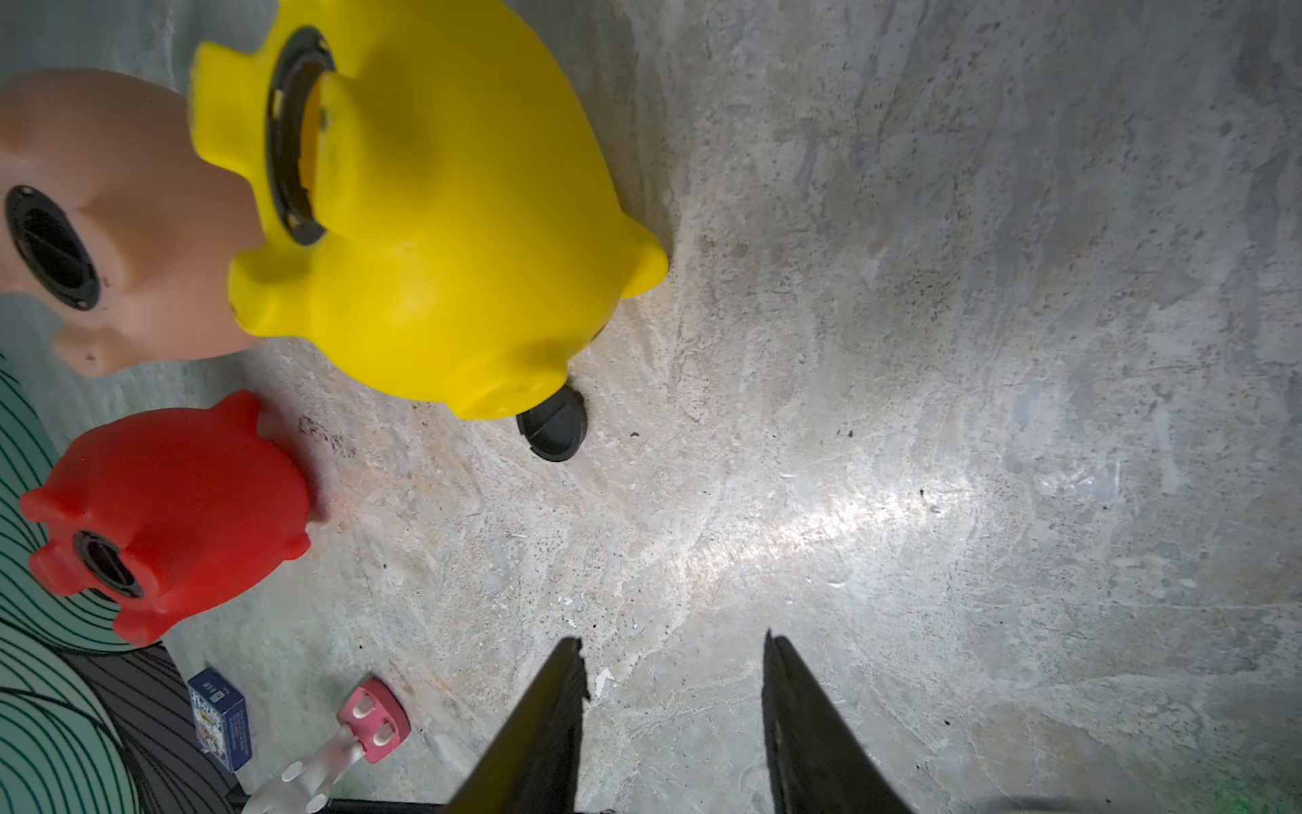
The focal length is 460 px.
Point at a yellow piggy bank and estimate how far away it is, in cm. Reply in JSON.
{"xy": [454, 256], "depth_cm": 10.7}
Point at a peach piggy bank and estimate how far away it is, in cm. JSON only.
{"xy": [129, 222], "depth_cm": 16.7}
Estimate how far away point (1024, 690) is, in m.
0.172
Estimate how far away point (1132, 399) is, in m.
0.139
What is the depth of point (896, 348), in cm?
15.7
